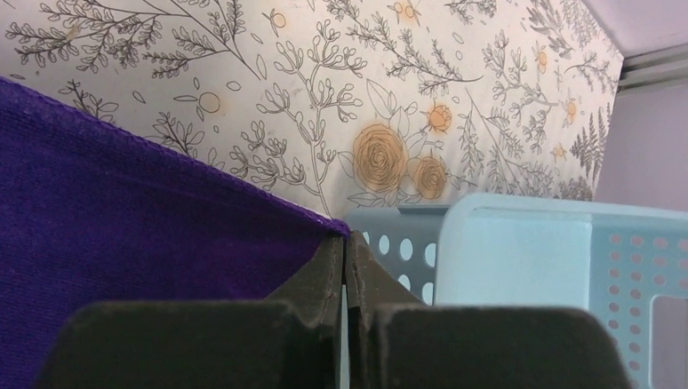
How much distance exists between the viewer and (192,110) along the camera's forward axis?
0.17 meters

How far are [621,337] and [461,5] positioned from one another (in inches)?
11.84

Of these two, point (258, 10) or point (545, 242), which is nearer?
point (258, 10)

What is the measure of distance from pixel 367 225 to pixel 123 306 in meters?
0.15

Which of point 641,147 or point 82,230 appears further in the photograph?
point 641,147

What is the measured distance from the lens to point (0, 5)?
0.429ft

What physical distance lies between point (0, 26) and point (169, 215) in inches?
3.33

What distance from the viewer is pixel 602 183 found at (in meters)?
0.42

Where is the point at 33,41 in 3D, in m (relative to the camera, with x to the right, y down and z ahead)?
(-0.110, -0.054, 0.136)

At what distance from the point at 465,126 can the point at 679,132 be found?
0.925 ft

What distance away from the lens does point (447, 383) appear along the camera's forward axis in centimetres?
3.0

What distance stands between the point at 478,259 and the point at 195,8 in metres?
0.22

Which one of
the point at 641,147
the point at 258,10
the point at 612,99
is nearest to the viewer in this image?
the point at 258,10

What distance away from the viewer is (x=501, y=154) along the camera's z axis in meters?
0.28

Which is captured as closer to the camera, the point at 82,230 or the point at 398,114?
the point at 82,230

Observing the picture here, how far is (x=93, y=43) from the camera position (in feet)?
0.48

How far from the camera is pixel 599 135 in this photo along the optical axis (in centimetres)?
36.0

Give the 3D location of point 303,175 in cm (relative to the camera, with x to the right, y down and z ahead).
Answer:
(-2.0, -1.0, 19.3)

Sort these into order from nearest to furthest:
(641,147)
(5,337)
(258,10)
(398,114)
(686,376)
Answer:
(5,337) < (258,10) < (398,114) < (686,376) < (641,147)

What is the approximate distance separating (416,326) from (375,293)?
5.4 centimetres

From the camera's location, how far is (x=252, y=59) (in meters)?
0.18

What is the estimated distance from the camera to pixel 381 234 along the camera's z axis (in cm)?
17.2

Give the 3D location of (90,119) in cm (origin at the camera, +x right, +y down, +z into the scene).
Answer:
(-9.4, -2.8, 14.2)
